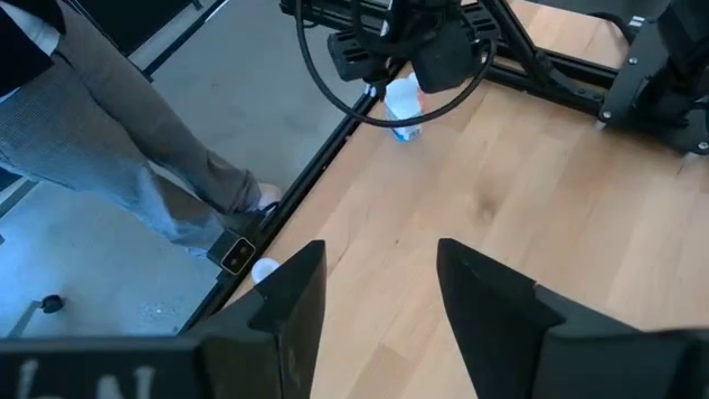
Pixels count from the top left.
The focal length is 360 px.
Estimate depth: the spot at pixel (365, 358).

0.41 m

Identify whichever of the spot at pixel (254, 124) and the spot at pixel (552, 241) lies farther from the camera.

the spot at pixel (254, 124)

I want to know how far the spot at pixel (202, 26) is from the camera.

2.08 m

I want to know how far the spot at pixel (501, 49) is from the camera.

0.56 m

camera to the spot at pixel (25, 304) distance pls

1.49 m

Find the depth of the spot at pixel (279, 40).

1.91 m

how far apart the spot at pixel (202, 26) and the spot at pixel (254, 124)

0.90 m

